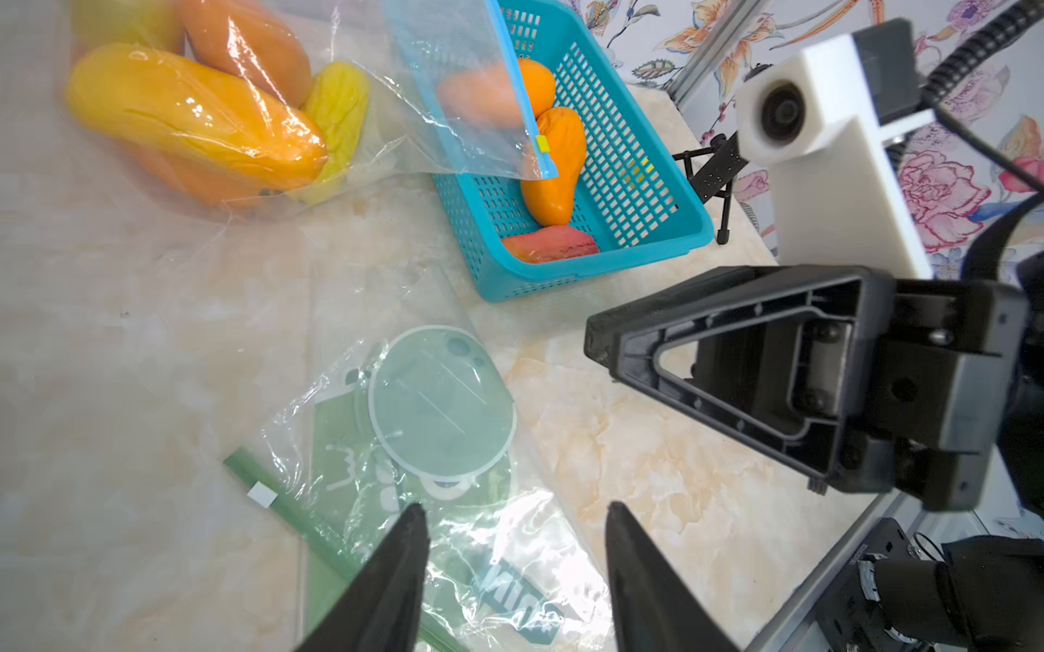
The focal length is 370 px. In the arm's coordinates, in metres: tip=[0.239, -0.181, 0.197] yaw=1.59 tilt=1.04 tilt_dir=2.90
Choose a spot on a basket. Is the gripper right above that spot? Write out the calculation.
Basket: at (639, 209)
Going straight down, the gripper lands at: (405, 535)
Offset right in the image ≈ 0.214 m
Offset up in the image ≈ 0.309 m
Image right, in the arm's axes = (cos(yaw), sin(yaw)) = (cos(1.59), sin(1.59)) = (-0.019, 1.000)
Image up, in the arm's axes = (-sin(yaw), cos(yaw)) = (-1.000, -0.019)
Move = offset right · image right + offset up · image up = 0.214 · (-0.019, 1.000) + 0.309 · (-1.000, -0.019) = (-0.313, 0.208) m
Goal = tip + move = (0.239, -0.181) + (-0.313, 0.208) = (-0.074, 0.027) m
Length of the move = √((-0.313)² + 0.208²) = 0.376 m
Lined up (within 0.02 m)? 0.376 ≥ 0.02, so no
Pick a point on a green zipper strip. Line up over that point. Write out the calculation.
Green zipper strip: at (328, 544)
Going straight down, the gripper lands at: (405, 535)
Offset right in the image ≈ -0.046 m
Offset up in the image ≈ -0.004 m
Image right, in the arm's axes = (cos(yaw), sin(yaw)) = (cos(1.59), sin(1.59)) = (-0.019, 1.000)
Image up, in the arm's axes = (-sin(yaw), cos(yaw)) = (-1.000, -0.019)
Move = offset right · image right + offset up · image up = -0.046 · (-0.019, 1.000) + (-0.004) · (-1.000, -0.019) = (0.005, -0.046) m
Goal = tip + move = (0.239, -0.181) + (0.005, -0.046) = (0.244, -0.227) m
Length of the move = √(0.005² + (-0.046)²) = 0.046 m
Lined up before moving (within 0.02 m)? 0.046 ≥ 0.02, so no
